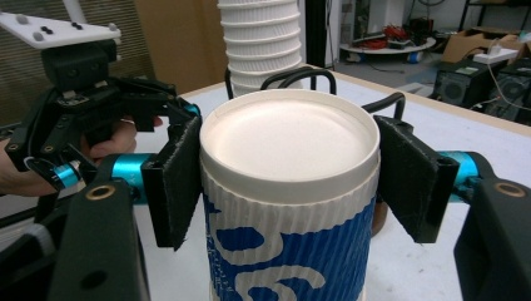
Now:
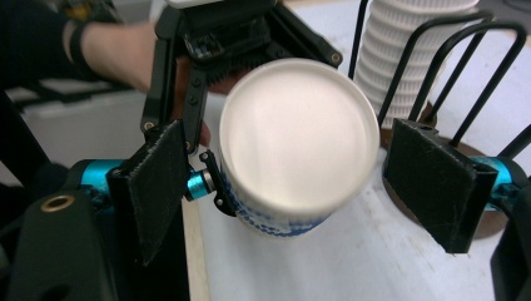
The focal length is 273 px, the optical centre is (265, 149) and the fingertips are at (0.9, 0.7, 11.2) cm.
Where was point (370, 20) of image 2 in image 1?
[234, 89]
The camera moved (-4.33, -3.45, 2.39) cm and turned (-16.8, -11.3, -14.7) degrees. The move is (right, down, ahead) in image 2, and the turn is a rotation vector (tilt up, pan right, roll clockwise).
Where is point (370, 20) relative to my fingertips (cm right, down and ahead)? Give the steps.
Same point in image 1: (234, 89)
Lens distortion: small
With the camera's turn undone = (234, 89) rotated by (16.8, 11.3, 14.7) degrees = (317, -3)
Disparity in x = 317 − 370 = -53 px
Pixels from centre = 317 − 265 = 52 px
Depth = (focal length × move right − pixels from centre × move ahead) / disparity = (273 × (-4.33) − 52 × 2.39) / (-53) = (-1182.09 − 124.28) / (-53) = -1306.37 / (-53) = 24.6 cm
Right of the camera = (x − centre x) × depth / focal length = (370 − 265) × 24.6 / 273 = 9.5 cm
Down from the camera = (y − centre y) × depth / focal length = (20 − 149) × 24.6 / 273 = -11.6 cm
From the fingertips = (right, down, depth) − fingertips = (9.5, -11.6, 24.6) − (0.9, 0.7, 11.2) = (8.6, -12.3, 13.4) cm
Would closing now pinch that exact spot? no
